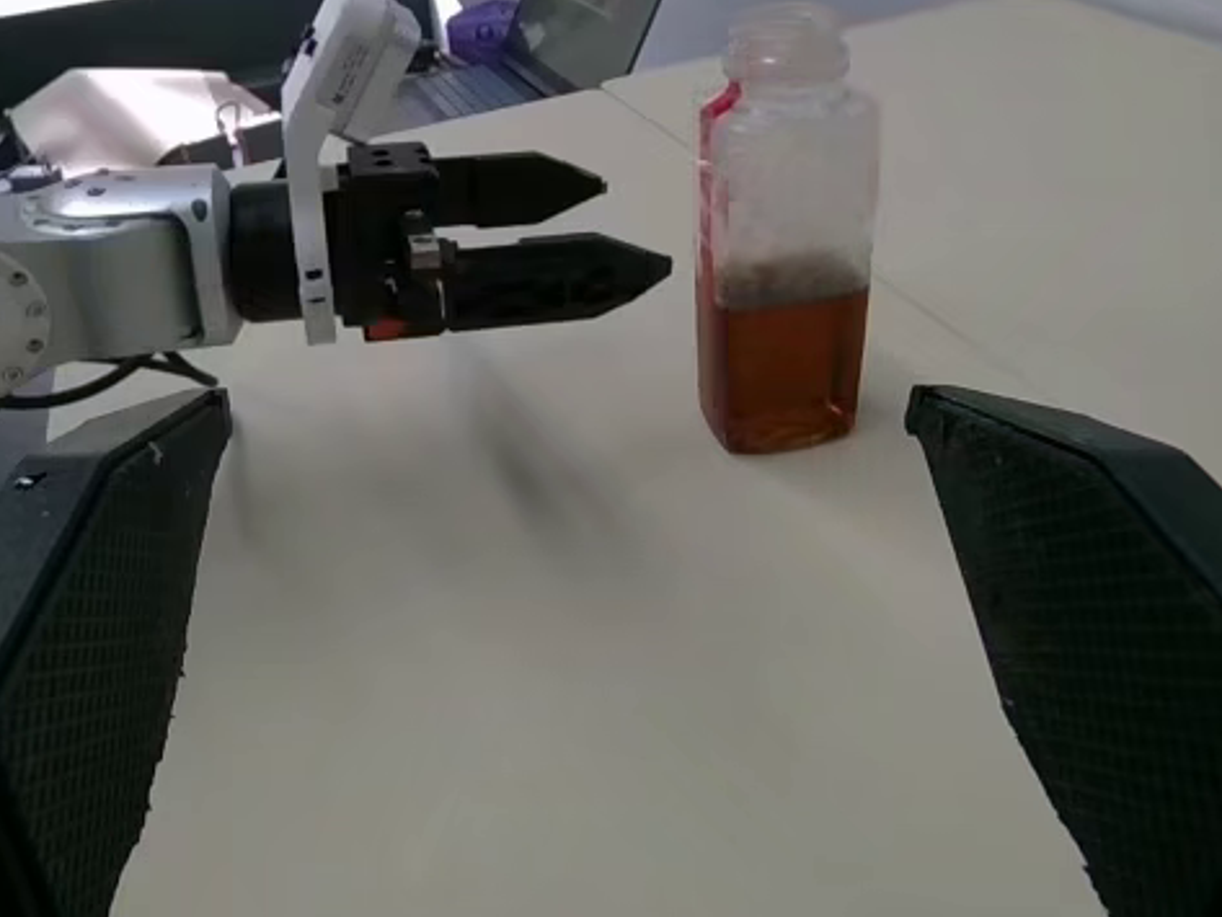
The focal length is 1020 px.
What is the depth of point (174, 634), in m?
0.08
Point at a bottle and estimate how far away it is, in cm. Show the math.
Position in the image: (786, 259)
Edges: (783, 451), (792, 7)
Size in the image = sqrt((792 - 783)^2 + (451 - 7)^2) = 444 px
True size: about 15.7 cm
Distance from the camera = focal length * true size / size in the image = 1020 * 15.7 / 444 = 36.1 cm
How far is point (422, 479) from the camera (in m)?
0.38
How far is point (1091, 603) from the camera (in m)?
0.07
